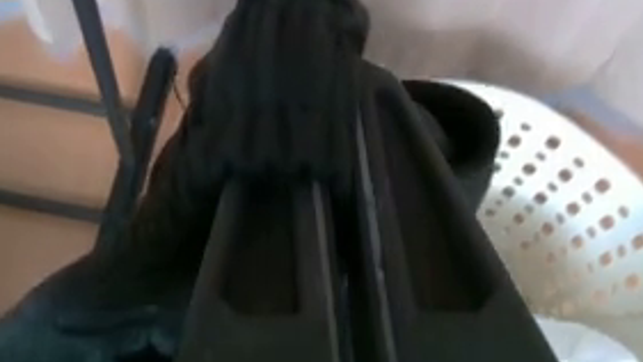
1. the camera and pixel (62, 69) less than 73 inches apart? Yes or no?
Yes.
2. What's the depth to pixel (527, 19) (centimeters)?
Roughly 101.1 centimeters.
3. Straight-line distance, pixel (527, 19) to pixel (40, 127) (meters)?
Roughly 0.725 meters.
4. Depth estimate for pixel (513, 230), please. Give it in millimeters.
Roughly 1023 millimeters.
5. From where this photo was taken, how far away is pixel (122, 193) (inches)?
Roughly 41.3 inches.
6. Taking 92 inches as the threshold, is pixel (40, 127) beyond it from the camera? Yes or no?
No.
